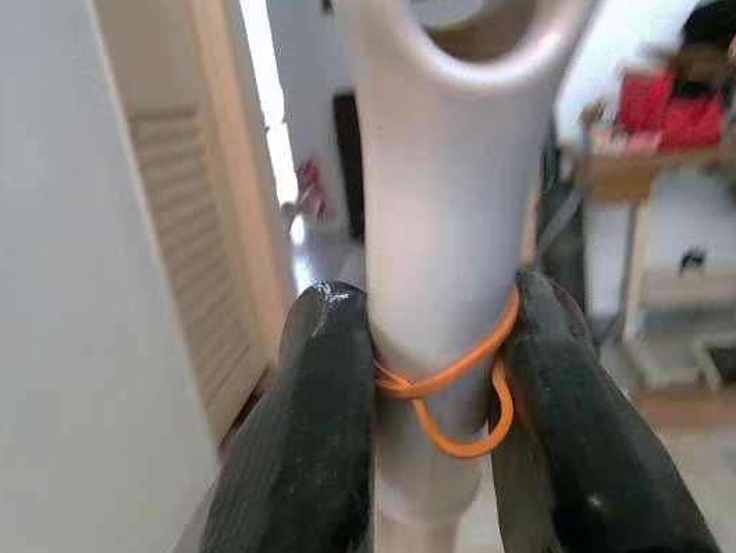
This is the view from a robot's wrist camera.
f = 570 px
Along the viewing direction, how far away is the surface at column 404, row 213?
It's about 0.068 m away.
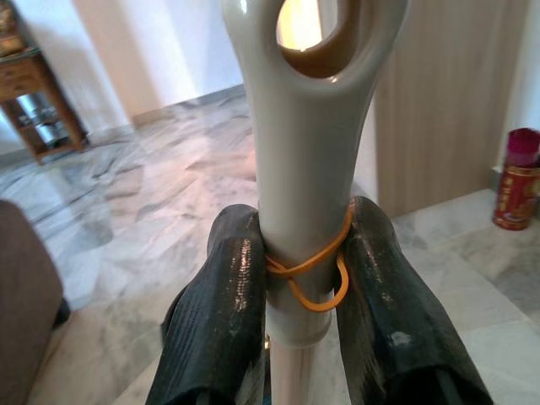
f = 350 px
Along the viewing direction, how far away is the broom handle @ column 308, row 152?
It's about 0.063 m away.
